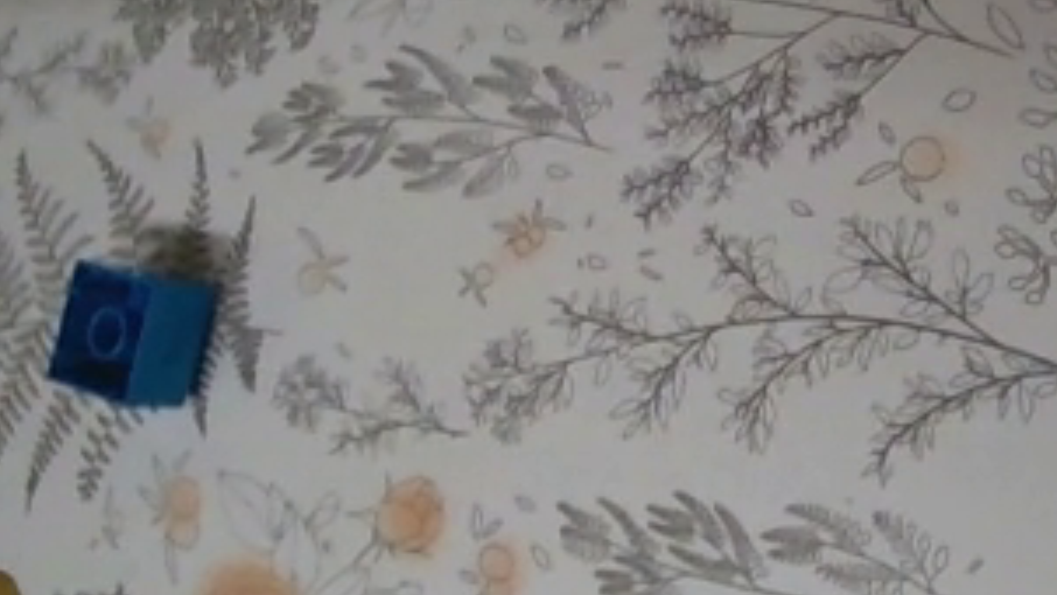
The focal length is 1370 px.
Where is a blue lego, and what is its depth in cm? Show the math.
Location: (131, 334)
Edge pixels: (56, 322), (204, 351)
Span in pixels = √((204 − 56)² + (351 − 322)²) = 151 px
True span ≈ 4.0 cm
Depth = focal length × true span / span in pixels = 1370 × 4.0 / 151 = 36.3 cm
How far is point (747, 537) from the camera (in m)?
0.278
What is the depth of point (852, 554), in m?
0.267
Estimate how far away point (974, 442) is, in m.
0.261
